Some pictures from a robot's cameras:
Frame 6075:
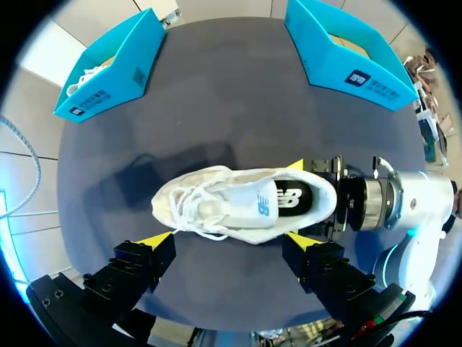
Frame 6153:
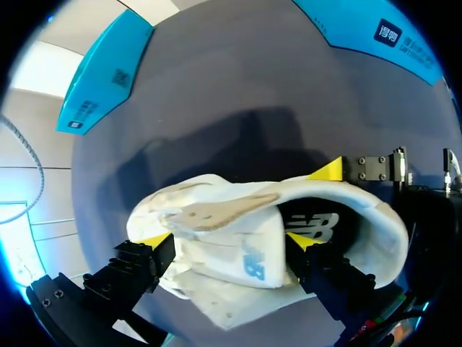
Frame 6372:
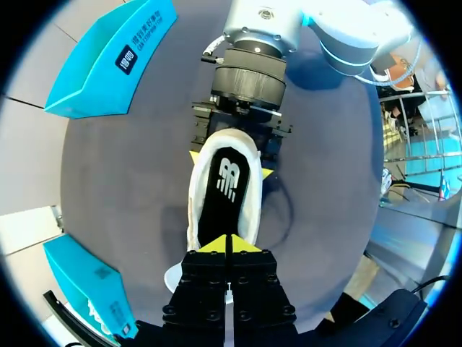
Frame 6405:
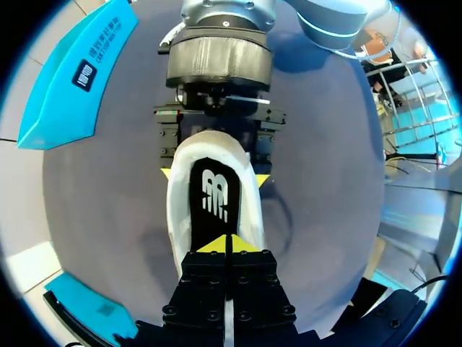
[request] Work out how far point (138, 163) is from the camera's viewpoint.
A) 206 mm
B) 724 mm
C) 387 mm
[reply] A
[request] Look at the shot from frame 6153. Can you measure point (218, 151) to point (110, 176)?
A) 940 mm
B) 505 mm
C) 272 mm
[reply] C
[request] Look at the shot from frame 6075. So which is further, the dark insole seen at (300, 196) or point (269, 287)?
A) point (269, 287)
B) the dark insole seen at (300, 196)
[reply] A
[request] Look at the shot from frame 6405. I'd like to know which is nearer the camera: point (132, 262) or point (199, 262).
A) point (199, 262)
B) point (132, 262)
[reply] A
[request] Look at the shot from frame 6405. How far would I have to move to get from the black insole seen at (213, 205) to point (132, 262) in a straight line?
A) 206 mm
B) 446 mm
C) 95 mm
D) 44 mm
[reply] A
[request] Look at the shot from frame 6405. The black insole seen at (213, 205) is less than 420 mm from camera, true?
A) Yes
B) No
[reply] A
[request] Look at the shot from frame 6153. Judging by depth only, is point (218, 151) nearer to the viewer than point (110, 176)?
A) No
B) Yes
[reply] B
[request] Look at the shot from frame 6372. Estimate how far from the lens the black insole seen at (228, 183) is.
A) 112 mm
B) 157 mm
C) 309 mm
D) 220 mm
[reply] D
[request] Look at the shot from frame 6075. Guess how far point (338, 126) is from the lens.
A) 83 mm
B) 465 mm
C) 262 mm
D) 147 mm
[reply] C
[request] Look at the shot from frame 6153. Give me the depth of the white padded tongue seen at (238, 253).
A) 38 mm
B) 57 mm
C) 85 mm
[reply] C
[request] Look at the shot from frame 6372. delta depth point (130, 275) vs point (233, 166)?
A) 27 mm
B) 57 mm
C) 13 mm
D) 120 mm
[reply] B
